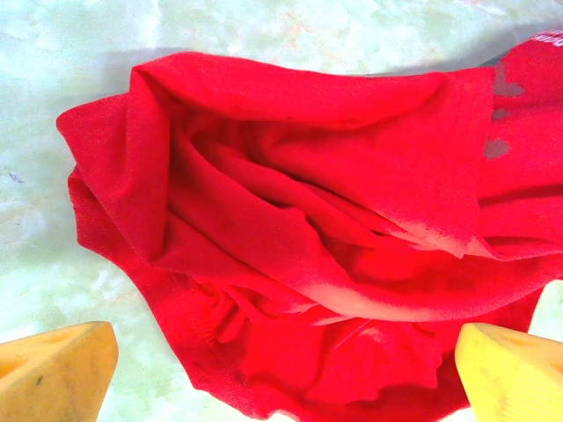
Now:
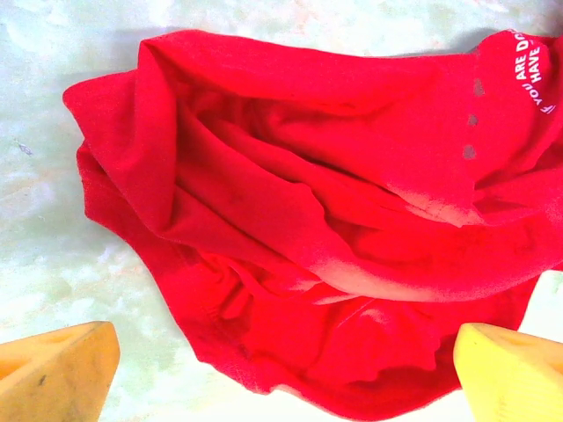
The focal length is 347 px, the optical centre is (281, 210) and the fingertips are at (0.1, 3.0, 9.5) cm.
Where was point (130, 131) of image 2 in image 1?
[122, 158]
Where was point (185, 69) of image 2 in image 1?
[178, 94]
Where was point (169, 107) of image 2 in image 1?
[161, 133]
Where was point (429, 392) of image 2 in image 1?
[433, 411]
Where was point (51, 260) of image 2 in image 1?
[45, 289]
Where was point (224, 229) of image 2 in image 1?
[217, 256]
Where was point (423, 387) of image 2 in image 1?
[426, 405]
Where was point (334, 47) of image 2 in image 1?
[327, 60]
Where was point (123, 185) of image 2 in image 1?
[115, 213]
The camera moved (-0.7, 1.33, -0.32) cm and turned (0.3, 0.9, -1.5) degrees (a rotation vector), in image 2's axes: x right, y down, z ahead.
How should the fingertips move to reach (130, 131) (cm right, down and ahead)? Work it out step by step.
In image 1: (122, 158)
Lens distortion: small
Without the rotation = (122, 158) rotated by (-0.3, -0.9, 1.5) degrees = (117, 155)
Disparity in y = 155 - 131 = 24 px
Pixels from centre = 155 - 210 = -55 px
Depth = (focal length × move down - pixels from centre × move ahead) / disparity = (347 × 1.33 - (-55) × (-0.32)) / 24 = (461.51 - 17.6) / 24 = 443.91 / 24 = 18.5 cm
Right of the camera = (x - centre x) × depth / focal length = (130 - 281) × 18.5 / 347 = -8.1 cm
Down from the camera = (y - centre y) × depth / focal length = (131 - 210) × 18.5 / 347 = -4.2 cm
From the fingertips = (right, down, depth) - fingertips = (-8.1, -4.2, 18.5) - (0.1, 3.0, 9.5) = (-8.2, -7.2, 9.0) cm
Between the fingers? no
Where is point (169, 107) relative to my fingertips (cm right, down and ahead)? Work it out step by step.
In image 1: (161, 133)
Lens distortion: small
Without the rotation = (161, 133) rotated by (-0.3, -0.9, 1.5) degrees = (157, 131)
Disparity in y = 131 - 107 = 24 px
Pixels from centre = 131 - 210 = -79 px
Depth = (focal length × move down - pixels from centre × move ahead) / disparity = (347 × 1.33 - (-79) × (-0.32)) / 24 = (461.51 - 25.28) / 24 = 436.23 / 24 = 18.2 cm
Right of the camera = (x - centre x) × depth / focal length = (169 - 281) × 18.2 / 347 = -5.9 cm
Down from the camera = (y - centre y) × depth / focal length = (107 - 210) × 18.2 / 347 = -5.4 cm
From the fingertips = (right, down, depth) - fingertips = (-5.9, -5.4, 18.2) - (0.1, 3.0, 9.5) = (-6.0, -8.4, 8.7) cm
Between the fingers? no
